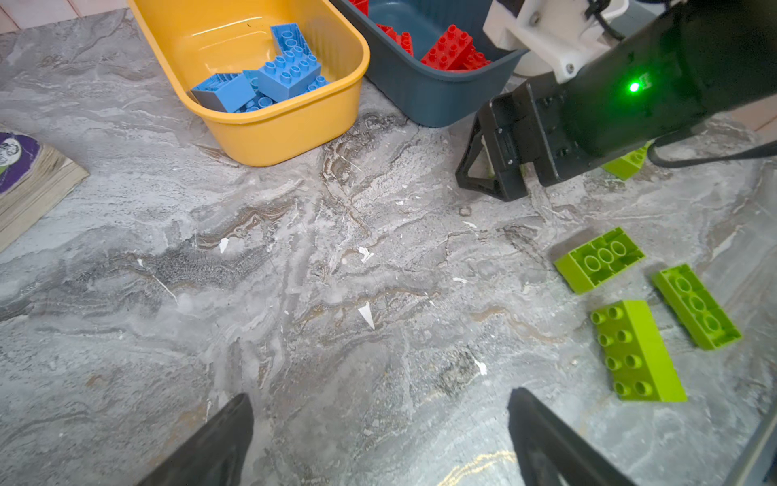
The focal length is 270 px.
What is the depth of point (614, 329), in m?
0.206
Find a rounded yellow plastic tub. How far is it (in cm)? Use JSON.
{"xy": [209, 37], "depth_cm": 33.0}
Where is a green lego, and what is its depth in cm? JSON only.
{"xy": [637, 361], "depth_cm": 18.7}
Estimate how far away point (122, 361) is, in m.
0.187
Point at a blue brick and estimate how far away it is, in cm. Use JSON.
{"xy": [284, 78], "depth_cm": 24.5}
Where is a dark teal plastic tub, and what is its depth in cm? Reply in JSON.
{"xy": [435, 96], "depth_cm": 26.1}
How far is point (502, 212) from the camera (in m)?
0.265
